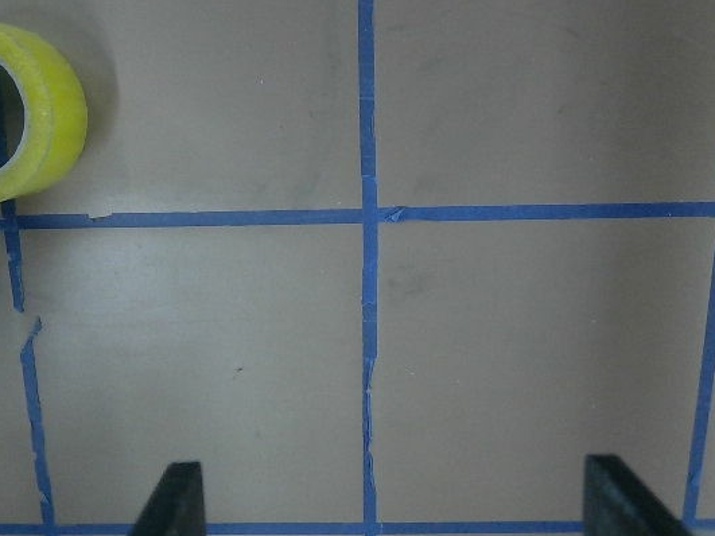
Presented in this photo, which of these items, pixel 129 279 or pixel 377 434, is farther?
pixel 377 434

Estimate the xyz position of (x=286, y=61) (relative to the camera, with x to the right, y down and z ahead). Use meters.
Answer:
(-0.046, -0.132, 0.395)

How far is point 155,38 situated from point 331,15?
113 mm

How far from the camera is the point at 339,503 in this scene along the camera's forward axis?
474 millimetres

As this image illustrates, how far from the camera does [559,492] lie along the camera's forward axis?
47.2 cm

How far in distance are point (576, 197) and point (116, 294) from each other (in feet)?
1.051

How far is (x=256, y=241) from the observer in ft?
1.391

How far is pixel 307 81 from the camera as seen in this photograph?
0.398 m

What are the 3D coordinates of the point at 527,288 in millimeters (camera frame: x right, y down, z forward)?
(116, 14, 433)

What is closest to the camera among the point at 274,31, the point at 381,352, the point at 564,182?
the point at 274,31

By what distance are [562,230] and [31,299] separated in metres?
0.369

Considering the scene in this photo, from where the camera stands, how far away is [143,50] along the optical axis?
394 millimetres

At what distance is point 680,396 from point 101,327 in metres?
0.413

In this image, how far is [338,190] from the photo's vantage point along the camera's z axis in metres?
0.415

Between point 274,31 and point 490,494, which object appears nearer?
point 274,31

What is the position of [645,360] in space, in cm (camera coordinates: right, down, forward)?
(20.2, 6.5, 44.7)

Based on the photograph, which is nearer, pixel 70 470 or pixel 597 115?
pixel 597 115

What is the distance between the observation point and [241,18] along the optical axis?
15.28 inches

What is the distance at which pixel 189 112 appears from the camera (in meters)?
0.403

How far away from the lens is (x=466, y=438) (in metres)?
0.461

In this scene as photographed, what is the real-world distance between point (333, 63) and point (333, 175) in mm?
71

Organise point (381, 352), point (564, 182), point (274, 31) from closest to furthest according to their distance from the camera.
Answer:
point (274, 31), point (564, 182), point (381, 352)

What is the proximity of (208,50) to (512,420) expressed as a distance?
1.082 ft
